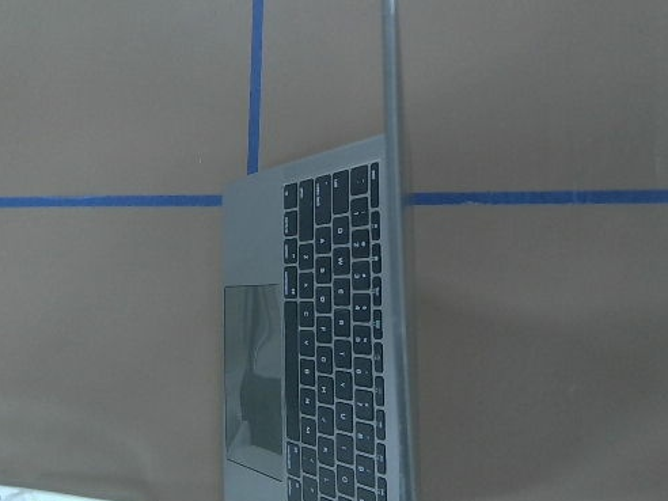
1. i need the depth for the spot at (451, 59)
About 49 centimeters.
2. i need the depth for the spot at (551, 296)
About 46 centimeters.
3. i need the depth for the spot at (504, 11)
About 48 centimeters.
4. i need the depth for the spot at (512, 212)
About 47 centimeters.
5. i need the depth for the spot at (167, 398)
About 56 centimeters.
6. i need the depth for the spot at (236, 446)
About 53 centimeters.
